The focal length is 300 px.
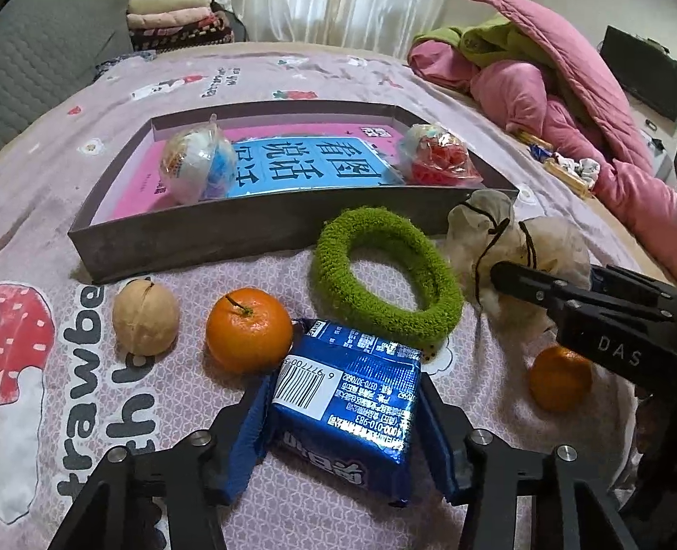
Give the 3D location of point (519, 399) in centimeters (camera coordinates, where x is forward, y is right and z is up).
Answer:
(12.4, 9.3, -6.2)

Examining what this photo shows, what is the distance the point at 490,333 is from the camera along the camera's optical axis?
15.0 centimetres

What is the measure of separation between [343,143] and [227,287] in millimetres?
207

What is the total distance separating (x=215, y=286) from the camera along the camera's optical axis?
143 millimetres

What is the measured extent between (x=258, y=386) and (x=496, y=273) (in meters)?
0.133

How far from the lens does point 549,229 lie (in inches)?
5.46

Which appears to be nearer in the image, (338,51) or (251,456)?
(251,456)

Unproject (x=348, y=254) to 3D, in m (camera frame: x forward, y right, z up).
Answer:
(0.162, 0.005, 0.011)

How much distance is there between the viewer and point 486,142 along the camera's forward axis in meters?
0.410

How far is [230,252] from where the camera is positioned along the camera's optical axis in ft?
0.514

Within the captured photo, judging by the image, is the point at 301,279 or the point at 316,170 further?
the point at 316,170

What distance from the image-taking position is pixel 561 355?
0.122m

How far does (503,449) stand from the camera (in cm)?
6.4

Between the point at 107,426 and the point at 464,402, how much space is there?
15.8 cm

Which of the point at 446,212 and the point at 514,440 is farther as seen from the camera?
the point at 446,212

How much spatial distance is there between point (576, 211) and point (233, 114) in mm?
438

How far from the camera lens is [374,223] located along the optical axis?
158mm
